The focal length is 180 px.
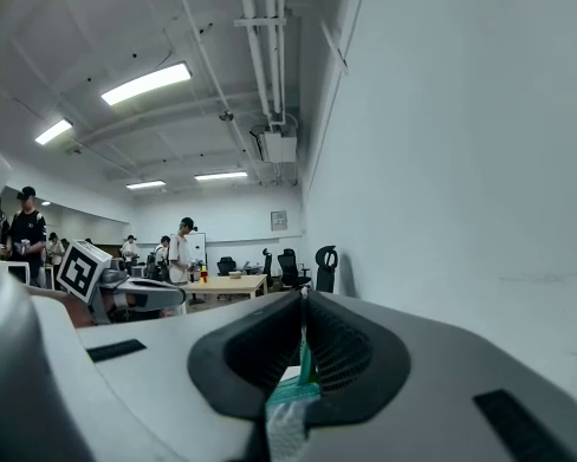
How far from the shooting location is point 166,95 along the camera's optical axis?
2.15 m

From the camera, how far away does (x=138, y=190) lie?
4.75m

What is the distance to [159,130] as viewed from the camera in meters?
2.87

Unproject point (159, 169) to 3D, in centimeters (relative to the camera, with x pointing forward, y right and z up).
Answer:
(422.9, -356.7, 155.3)

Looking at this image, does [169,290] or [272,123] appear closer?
[169,290]

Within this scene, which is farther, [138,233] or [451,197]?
[138,233]

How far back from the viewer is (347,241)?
120.8cm

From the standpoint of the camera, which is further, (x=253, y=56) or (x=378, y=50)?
(x=253, y=56)

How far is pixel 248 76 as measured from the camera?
6.814ft

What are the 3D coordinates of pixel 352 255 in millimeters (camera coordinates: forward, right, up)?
(1101, 403, -164)

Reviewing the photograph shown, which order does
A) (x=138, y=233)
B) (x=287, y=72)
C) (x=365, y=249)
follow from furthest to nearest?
(x=138, y=233), (x=287, y=72), (x=365, y=249)

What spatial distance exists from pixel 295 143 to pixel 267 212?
249.7 centimetres

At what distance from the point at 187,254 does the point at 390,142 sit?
2889 mm

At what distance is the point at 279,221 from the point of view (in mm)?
4964

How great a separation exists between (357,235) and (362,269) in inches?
7.71

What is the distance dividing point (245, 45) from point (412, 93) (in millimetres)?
2490

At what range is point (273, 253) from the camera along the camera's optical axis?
4961 millimetres

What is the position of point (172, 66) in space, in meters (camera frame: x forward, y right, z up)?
(1.147, -1.167, 1.496)

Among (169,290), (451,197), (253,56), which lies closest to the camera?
(169,290)

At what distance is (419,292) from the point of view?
0.47 m

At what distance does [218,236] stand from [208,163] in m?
2.00

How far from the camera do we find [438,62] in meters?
0.22

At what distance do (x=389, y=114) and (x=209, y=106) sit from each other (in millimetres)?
3075
